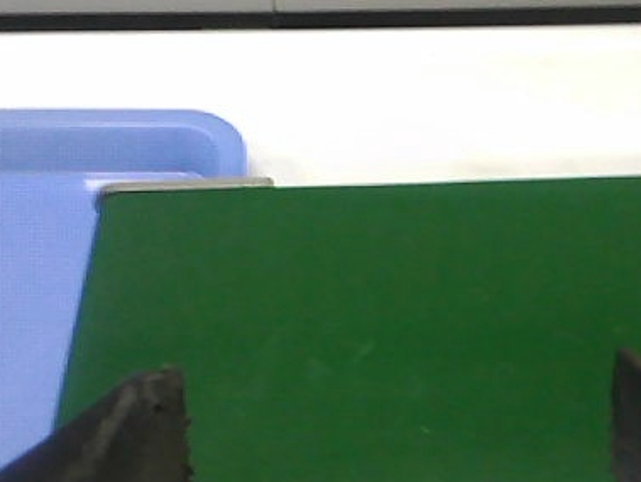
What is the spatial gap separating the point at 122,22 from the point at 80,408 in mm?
301

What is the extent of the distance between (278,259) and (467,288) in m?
0.081

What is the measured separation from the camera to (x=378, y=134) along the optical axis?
1.584 ft

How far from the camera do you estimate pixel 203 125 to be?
0.450m

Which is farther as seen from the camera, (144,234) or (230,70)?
(230,70)

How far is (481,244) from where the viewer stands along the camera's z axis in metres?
0.359

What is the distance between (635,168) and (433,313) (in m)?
0.194

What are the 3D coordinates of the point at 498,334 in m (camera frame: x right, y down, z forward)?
(0.072, 0.038, 0.333)

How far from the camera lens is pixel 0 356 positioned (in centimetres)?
40.8

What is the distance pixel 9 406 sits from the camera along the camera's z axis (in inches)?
15.48

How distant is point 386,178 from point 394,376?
16.6cm

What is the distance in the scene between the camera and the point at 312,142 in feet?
1.578

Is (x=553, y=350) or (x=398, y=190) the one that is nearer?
(x=553, y=350)

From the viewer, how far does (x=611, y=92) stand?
1.627 feet

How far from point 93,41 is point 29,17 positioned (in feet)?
0.147

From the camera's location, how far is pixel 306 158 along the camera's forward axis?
47.4cm

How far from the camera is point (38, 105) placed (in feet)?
1.652

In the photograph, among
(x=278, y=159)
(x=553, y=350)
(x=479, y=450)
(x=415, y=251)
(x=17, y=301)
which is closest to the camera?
(x=479, y=450)

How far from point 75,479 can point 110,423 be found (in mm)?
11

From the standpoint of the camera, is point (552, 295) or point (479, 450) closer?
point (479, 450)

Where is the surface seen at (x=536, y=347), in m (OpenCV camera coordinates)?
(0.087, 0.043, 0.329)

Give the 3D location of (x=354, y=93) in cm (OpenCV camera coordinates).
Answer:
(2.1, -8.9, 50.3)

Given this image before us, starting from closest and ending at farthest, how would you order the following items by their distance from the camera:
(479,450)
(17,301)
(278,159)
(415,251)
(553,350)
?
1. (479,450)
2. (553,350)
3. (415,251)
4. (17,301)
5. (278,159)
